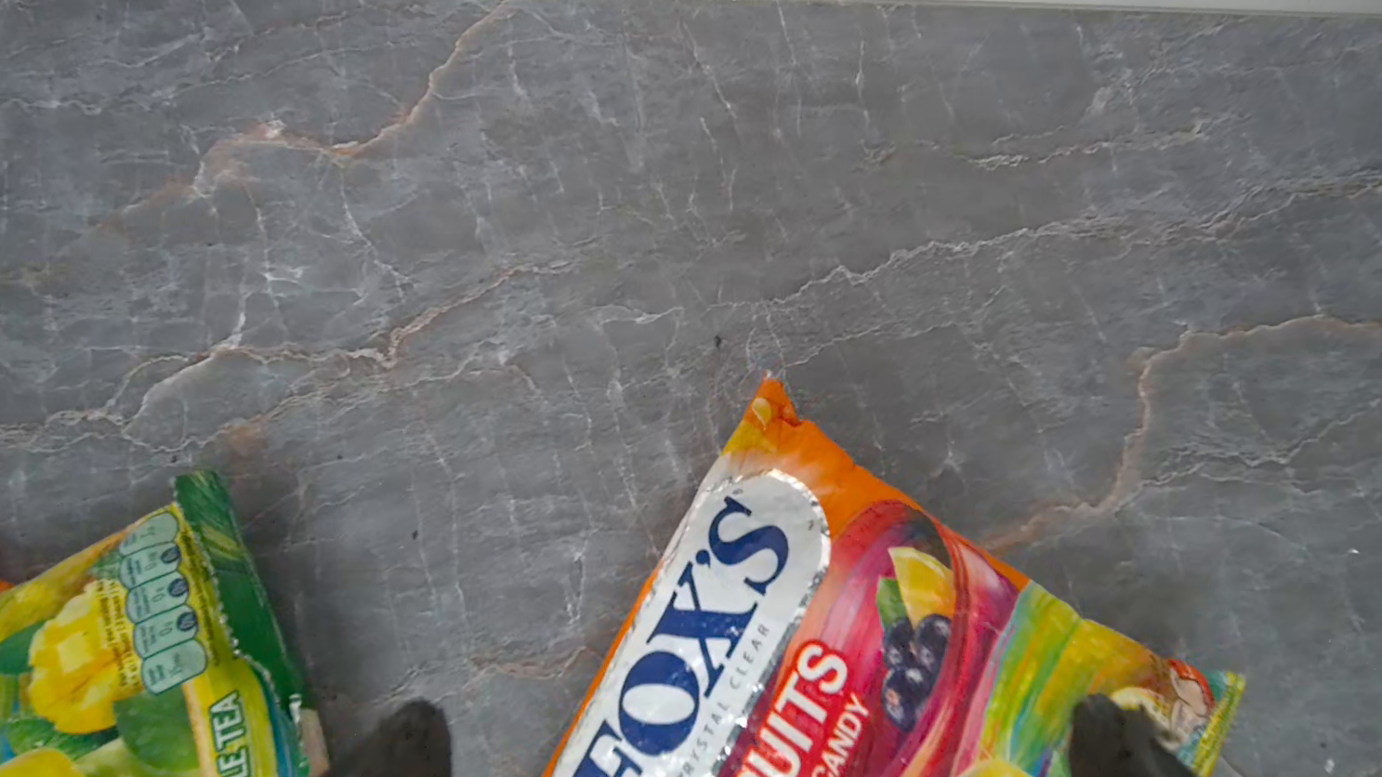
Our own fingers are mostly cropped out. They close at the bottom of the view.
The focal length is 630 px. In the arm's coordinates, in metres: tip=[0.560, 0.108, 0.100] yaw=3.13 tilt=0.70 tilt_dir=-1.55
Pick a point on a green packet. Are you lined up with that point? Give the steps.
Green packet: at (82, 733)
Going straight down, the gripper lands at: (751, 669)
Offset right in the image ≈ -0.157 m
Offset up in the image ≈ -0.013 m
Image right, in the arm's axes = (cos(yaw), sin(yaw)) = (cos(3.13), sin(3.13)) = (-1.000, 0.012)
Image up, in the arm's axes = (-sin(yaw), cos(yaw)) = (-0.012, -1.000)
Move = offset right × image right + offset up × image up = -0.157 × (-1.000, 0.012) + (-0.013) × (-0.012, -1.000) = (0.157, 0.011) m
Goal = tip + move = (0.560, 0.108) + (0.157, 0.011) = (0.717, 0.119) m
Length of the move = √(0.157² + 0.011²) = 0.157 m
Lined up (within 0.02 m)? 0.157 ≥ 0.02, so no
